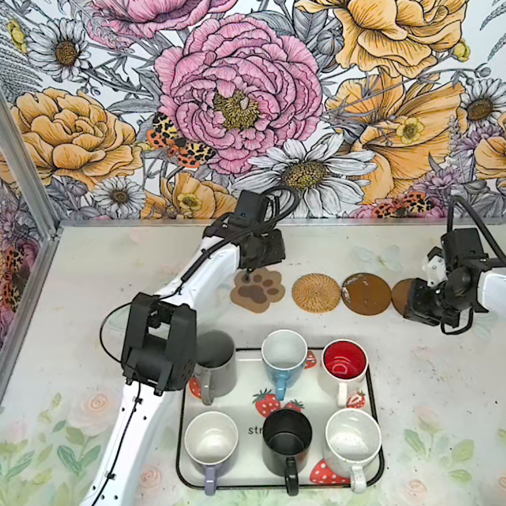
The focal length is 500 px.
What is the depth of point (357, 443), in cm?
87.8
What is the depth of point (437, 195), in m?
1.246
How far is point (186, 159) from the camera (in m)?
1.145
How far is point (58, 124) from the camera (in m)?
1.079
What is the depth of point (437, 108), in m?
1.053
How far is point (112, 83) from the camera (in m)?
1.005
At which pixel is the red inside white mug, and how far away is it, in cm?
(345, 361), 95.7 cm
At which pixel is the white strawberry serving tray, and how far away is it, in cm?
(312, 392), 95.2 cm
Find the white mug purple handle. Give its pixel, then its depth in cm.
(211, 439), 87.5 cm
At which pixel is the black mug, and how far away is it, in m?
(288, 434), 0.878 m
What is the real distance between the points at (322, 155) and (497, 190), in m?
0.451
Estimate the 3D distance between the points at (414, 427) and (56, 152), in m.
0.955
